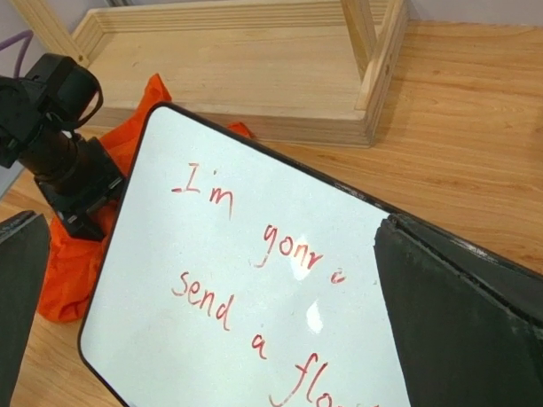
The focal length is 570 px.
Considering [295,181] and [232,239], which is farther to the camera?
[232,239]

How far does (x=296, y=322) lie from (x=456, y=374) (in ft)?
1.191

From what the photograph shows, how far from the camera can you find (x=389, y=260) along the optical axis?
143 millimetres

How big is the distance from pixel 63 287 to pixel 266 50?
45.5cm

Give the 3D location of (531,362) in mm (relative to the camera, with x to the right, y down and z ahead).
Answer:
(34, 21, 82)

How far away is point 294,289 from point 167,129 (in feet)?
0.669

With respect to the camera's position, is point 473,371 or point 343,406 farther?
point 343,406

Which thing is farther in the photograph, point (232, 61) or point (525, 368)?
point (232, 61)

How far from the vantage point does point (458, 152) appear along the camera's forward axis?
0.675m

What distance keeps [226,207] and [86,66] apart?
612 mm

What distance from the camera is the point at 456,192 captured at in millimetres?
646

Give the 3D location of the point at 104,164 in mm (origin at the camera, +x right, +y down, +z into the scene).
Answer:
(-198, -46, 656)

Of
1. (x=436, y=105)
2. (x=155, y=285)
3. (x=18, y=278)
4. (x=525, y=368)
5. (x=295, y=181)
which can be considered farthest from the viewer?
(x=436, y=105)

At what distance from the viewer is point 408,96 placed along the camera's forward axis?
74.2cm

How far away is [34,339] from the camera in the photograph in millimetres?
687

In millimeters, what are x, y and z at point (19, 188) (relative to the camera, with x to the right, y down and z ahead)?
(-393, -23, 854)

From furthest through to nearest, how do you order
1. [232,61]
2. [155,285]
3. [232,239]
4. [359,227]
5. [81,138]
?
[232,61], [81,138], [155,285], [232,239], [359,227]

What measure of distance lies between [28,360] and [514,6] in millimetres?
743

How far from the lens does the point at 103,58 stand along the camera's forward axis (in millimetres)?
983

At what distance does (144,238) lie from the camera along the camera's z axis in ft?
1.861

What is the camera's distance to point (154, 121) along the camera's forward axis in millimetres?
562

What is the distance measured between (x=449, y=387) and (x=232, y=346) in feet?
1.329

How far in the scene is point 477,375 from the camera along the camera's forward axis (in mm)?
98
